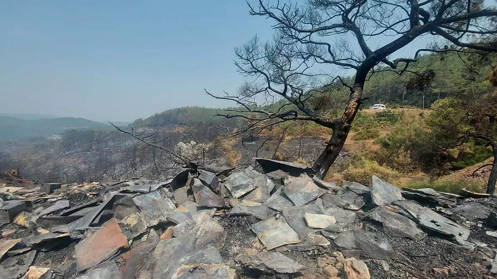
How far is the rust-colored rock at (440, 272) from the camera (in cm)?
208.4
